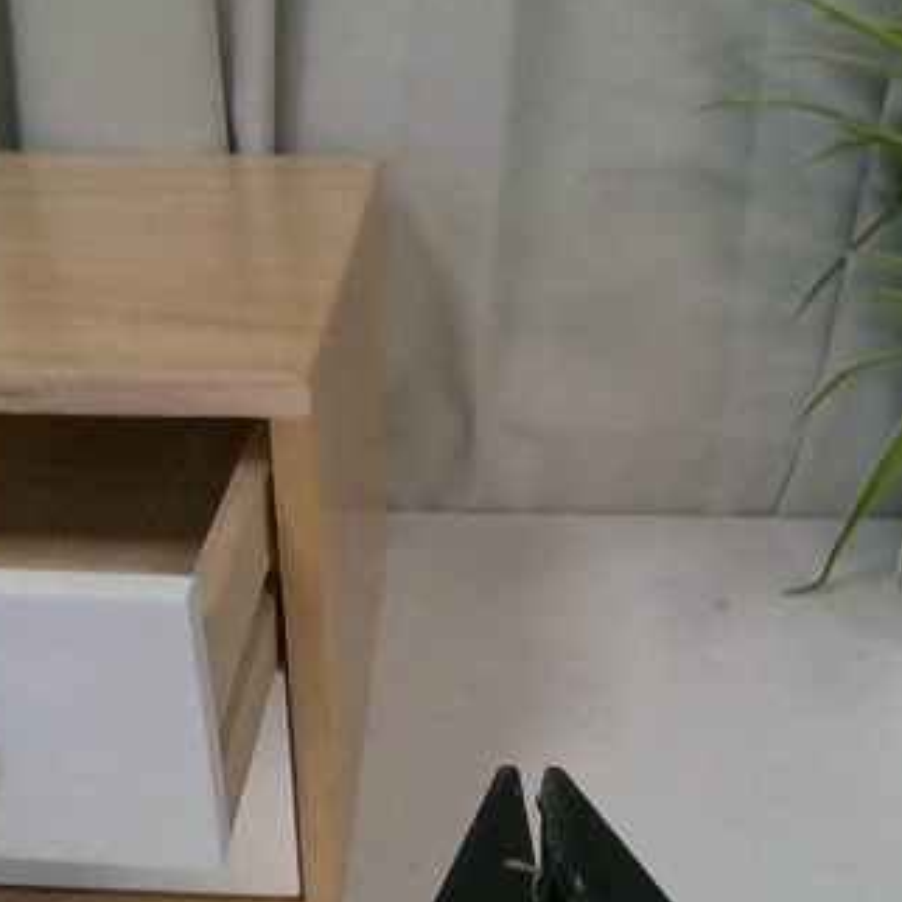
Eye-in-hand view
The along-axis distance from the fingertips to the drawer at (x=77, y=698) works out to 0.11 metres.
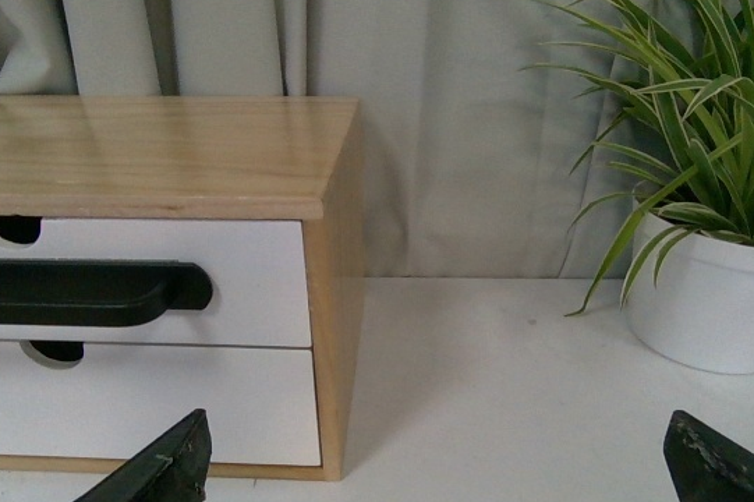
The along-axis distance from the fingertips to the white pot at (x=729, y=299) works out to 0.32 metres.
